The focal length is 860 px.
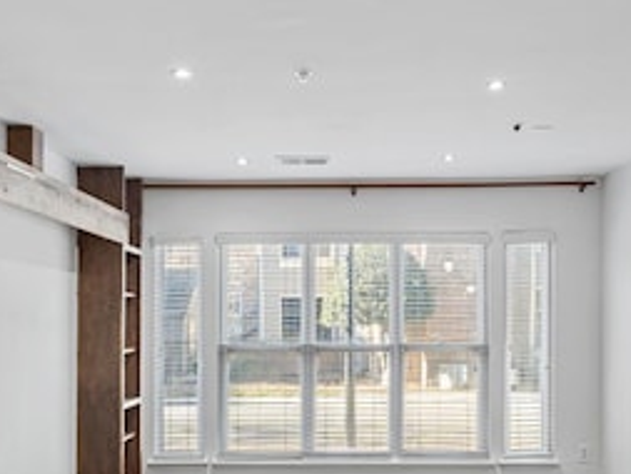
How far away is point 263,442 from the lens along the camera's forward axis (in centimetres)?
690

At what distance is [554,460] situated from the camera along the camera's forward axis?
661 centimetres

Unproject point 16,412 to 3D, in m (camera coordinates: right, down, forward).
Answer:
(-1.74, 1.04, 5.15)

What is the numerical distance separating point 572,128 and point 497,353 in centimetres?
237

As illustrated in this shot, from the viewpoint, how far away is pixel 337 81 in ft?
13.4

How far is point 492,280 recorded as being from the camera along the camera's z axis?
268 inches

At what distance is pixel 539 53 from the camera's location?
11.8 ft

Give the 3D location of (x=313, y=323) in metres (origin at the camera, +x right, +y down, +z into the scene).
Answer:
(-0.01, 0.70, 6.94)

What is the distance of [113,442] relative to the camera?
6.16m

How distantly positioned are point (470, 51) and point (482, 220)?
3.38 metres

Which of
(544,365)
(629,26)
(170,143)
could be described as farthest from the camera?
(544,365)

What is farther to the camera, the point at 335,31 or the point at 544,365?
the point at 544,365

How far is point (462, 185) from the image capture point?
22.5ft

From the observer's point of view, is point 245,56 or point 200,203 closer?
point 245,56

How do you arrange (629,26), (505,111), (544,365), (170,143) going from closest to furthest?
(629,26) → (505,111) → (170,143) → (544,365)

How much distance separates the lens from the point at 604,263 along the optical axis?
21.8 ft

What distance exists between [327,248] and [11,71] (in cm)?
338

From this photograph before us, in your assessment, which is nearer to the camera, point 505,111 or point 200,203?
point 505,111

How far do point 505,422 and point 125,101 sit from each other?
395 cm

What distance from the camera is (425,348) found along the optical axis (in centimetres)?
684

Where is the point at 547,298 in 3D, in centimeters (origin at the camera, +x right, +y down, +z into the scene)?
(187, 49, 676)

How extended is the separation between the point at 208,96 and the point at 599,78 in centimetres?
189

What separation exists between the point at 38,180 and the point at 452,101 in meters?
2.21
